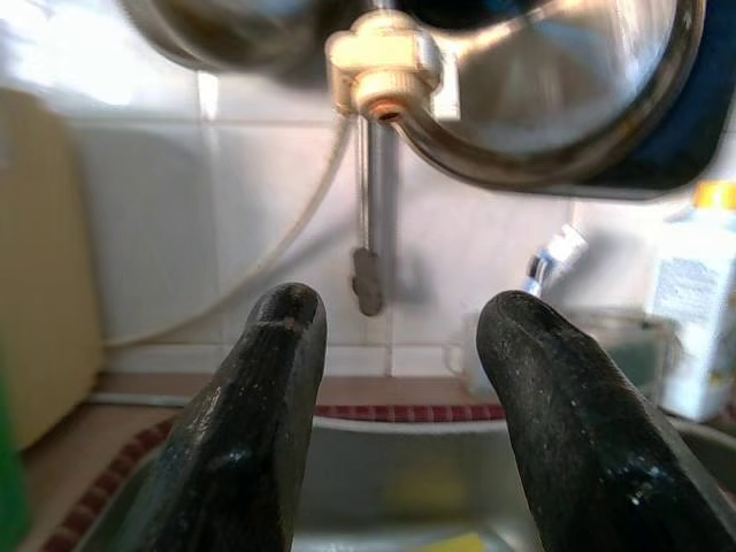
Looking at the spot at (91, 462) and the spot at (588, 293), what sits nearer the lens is the spot at (91, 462).
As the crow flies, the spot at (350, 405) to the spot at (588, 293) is 29cm.
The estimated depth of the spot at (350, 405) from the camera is 47cm.
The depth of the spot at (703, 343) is 43cm.
